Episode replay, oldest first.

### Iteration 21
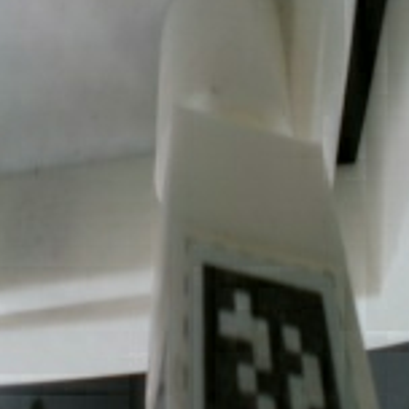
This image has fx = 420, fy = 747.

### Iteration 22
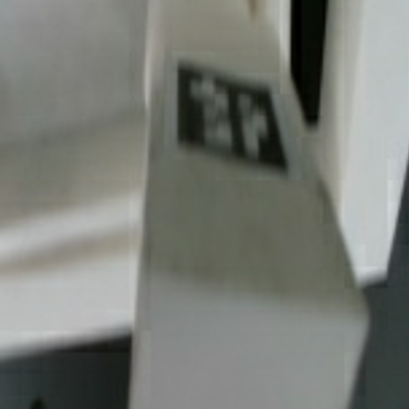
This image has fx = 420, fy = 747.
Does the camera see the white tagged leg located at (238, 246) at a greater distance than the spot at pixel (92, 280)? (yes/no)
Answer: No.
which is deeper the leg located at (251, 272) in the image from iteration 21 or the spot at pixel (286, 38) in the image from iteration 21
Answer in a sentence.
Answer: The spot at pixel (286, 38) in the image from iteration 21 is deeper.
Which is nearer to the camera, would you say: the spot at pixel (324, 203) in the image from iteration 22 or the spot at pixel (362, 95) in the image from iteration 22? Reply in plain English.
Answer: The spot at pixel (324, 203) in the image from iteration 22, I think.
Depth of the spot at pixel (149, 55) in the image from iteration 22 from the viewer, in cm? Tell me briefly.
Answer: Looks like 14.1 cm.
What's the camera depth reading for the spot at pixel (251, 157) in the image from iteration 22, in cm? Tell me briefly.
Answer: I'd estimate 7.5 cm.
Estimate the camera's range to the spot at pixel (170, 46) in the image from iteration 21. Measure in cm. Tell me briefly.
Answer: Estimated at 10.8 cm.
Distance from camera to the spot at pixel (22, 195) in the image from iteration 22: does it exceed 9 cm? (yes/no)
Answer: Yes.
